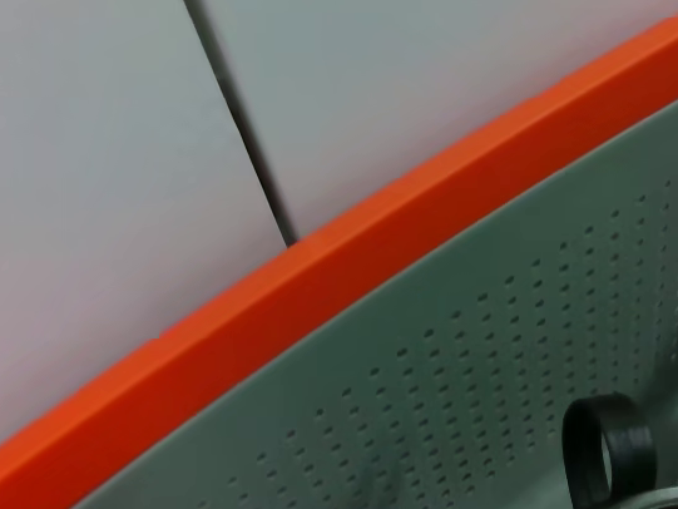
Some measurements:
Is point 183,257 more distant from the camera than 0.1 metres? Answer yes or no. yes
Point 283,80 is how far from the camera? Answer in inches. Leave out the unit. 7.2
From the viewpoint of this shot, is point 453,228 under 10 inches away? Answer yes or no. yes
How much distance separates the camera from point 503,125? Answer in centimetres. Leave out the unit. 19.2
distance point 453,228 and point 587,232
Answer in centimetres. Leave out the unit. 5.7
